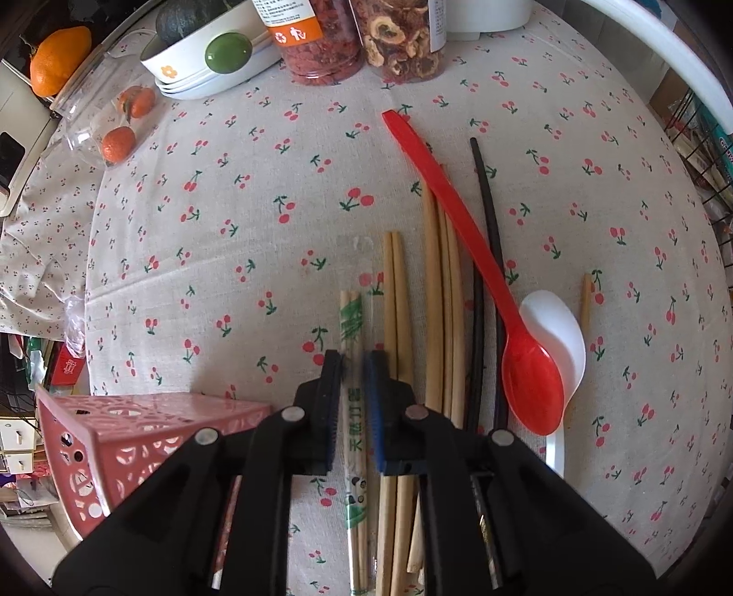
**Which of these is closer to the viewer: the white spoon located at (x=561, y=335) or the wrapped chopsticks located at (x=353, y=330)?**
the white spoon

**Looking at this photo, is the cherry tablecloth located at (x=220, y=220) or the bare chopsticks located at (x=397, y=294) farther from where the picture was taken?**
the cherry tablecloth

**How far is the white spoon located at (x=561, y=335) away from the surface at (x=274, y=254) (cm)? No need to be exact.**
14 centimetres

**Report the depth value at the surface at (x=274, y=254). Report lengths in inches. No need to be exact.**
6 inches

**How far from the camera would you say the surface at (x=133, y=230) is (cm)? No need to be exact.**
18 centimetres

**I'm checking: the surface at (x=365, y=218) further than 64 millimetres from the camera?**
yes

